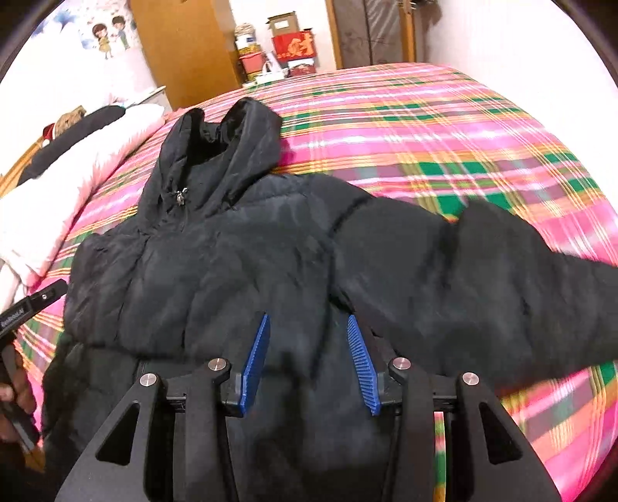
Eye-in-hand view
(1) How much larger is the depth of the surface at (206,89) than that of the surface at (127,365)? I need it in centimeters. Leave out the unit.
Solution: 151.3
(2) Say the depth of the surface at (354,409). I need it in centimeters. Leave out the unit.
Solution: 13.0
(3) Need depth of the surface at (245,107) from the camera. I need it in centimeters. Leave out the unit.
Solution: 29.8
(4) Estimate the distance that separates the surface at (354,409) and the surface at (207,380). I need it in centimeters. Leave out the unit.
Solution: 10.8
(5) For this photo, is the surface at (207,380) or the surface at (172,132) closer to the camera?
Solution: surface at (207,380)
